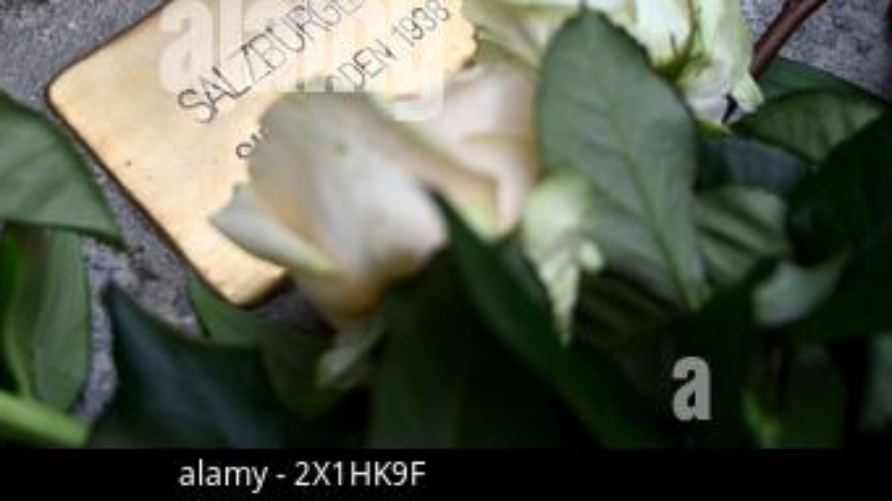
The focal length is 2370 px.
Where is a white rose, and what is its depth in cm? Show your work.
Location: (381, 184)
Edge pixels: (237, 242), (531, 124)
Size in pixels = √((531 - 237)² + (242 - 124)²) = 317 px
Physical size ≈ 8.6 cm
Distance from the camera = focal length · physical size / size in pixels = 2370 · 8.6 / 317 = 64.3 cm
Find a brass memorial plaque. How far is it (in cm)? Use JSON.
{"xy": [334, 9], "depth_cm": 87.0}
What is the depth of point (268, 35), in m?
0.863
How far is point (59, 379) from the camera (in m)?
0.731
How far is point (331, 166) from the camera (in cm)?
63.9
